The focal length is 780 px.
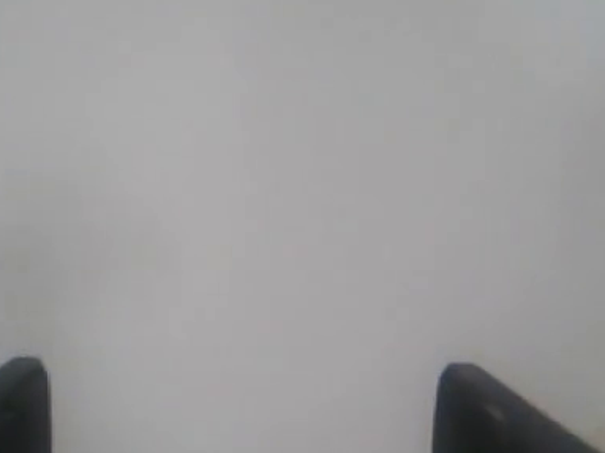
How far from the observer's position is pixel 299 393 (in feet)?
2.297

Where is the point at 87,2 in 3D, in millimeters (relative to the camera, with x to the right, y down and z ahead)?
(-159, -166, 571)

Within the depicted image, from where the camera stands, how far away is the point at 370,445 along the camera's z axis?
750 mm

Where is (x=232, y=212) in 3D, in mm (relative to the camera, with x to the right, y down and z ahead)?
(-58, -12, 647)

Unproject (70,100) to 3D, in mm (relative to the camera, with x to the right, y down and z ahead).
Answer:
(-172, -94, 570)

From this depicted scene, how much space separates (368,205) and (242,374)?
0.621 ft

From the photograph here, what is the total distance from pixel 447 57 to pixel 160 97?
28.1cm

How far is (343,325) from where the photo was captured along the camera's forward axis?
0.714 m

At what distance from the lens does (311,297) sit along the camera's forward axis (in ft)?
2.275

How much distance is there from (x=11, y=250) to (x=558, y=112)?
0.541m

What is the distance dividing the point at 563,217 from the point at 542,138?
3.41 inches

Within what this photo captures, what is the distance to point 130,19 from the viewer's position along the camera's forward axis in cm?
58.9

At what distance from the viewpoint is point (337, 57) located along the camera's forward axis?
2.232ft

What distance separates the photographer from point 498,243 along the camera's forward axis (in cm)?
78.3

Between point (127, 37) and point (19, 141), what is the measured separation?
0.114 meters

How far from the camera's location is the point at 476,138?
0.756 metres

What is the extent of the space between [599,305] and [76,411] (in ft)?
1.840

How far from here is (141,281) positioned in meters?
0.612
